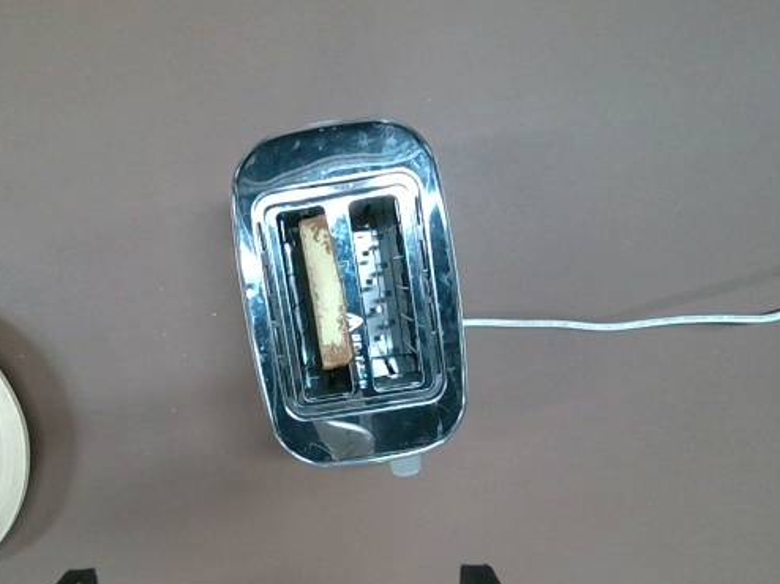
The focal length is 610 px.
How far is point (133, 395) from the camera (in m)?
0.64
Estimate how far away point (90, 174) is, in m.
0.61
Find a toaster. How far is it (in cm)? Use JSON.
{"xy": [343, 247], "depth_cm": 43.8}
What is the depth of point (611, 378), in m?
0.62
